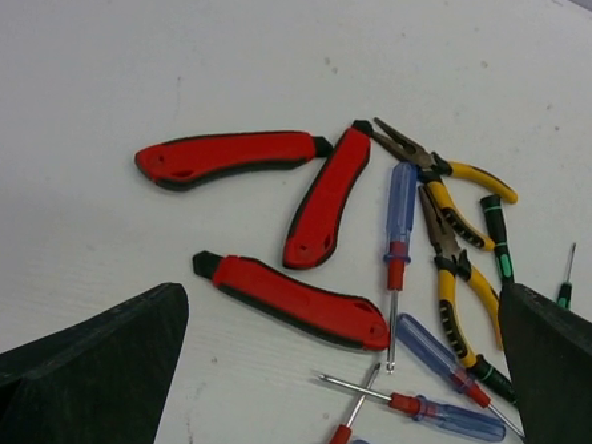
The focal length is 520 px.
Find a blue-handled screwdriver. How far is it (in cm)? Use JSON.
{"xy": [403, 177], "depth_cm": 46.2}
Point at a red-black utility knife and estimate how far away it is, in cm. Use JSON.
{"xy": [178, 164], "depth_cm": 38.5}
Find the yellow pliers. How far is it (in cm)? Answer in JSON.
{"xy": [433, 166], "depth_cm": 48.3}
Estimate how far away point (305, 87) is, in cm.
47.0
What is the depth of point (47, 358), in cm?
8.9
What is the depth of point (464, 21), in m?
0.573
